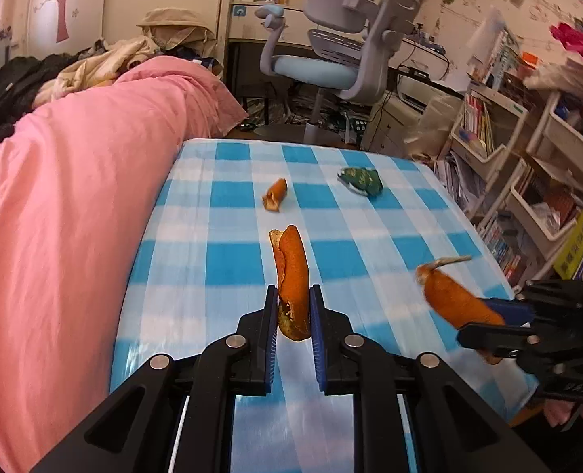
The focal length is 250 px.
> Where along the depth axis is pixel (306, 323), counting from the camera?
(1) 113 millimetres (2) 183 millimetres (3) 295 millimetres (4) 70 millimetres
(1) 113 millimetres
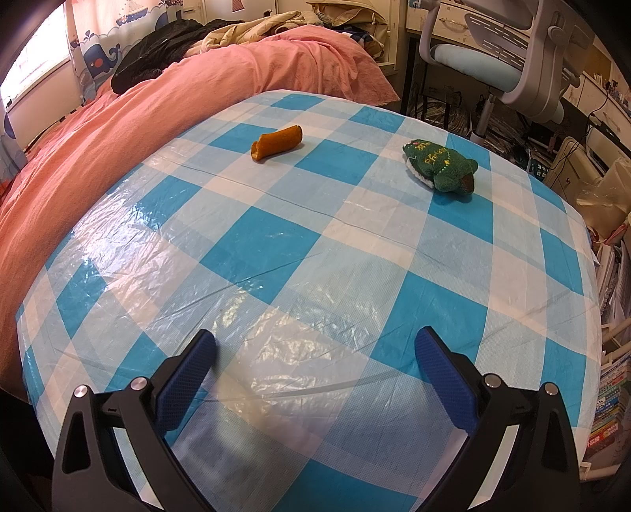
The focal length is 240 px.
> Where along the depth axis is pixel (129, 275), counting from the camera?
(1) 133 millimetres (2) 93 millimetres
(1) 133 millimetres
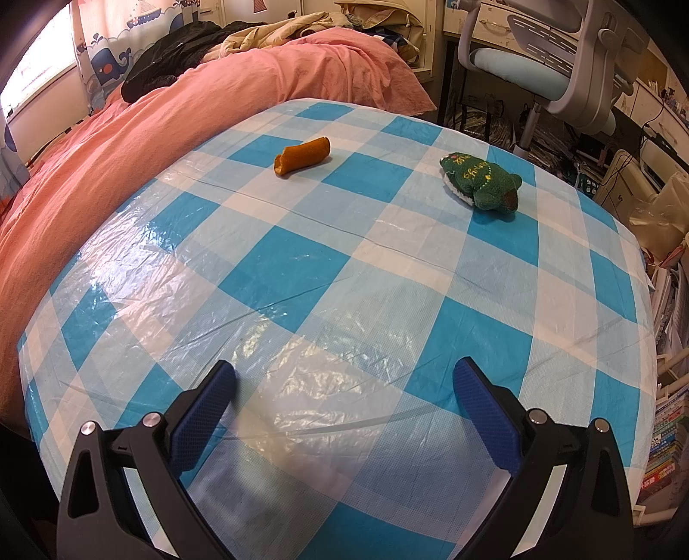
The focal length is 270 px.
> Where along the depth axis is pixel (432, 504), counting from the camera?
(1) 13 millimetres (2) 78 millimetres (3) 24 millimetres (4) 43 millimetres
(2) 78 millimetres
